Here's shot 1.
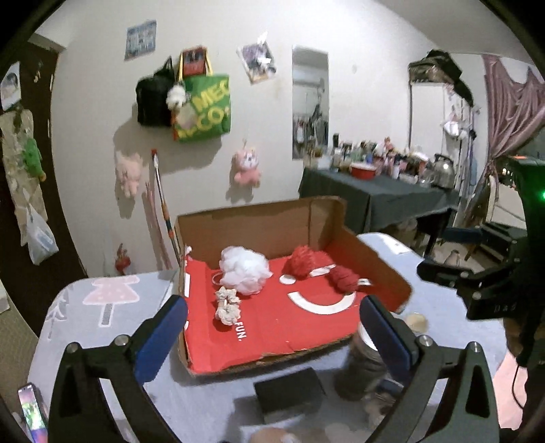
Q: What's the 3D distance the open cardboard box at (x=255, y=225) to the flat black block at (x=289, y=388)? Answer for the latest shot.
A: 322mm
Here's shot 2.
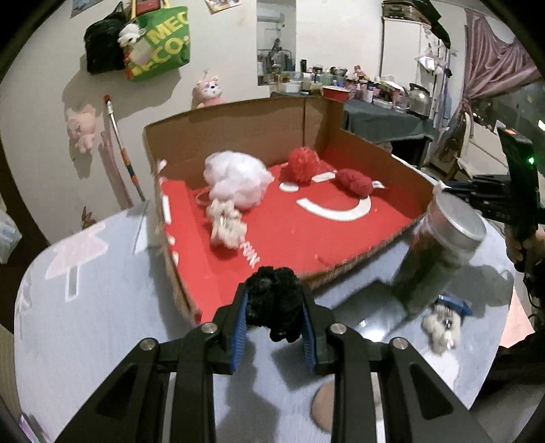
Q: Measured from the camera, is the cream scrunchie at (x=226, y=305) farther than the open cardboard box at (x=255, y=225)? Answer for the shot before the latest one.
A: Nope
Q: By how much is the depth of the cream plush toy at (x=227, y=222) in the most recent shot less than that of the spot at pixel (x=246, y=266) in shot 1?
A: 128mm
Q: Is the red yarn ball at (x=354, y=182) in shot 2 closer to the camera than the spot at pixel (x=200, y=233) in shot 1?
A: Yep
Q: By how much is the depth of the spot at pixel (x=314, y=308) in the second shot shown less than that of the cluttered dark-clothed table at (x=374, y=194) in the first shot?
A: 798mm
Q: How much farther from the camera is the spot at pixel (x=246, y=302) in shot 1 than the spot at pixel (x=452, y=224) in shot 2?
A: 257mm
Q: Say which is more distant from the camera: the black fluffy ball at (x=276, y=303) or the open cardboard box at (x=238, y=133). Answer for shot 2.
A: The open cardboard box
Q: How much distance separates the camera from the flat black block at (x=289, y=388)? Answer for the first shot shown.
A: 173mm
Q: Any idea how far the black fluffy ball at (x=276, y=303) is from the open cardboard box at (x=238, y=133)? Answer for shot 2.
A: 304mm
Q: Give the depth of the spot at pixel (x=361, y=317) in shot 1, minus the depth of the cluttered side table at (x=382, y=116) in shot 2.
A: -753mm
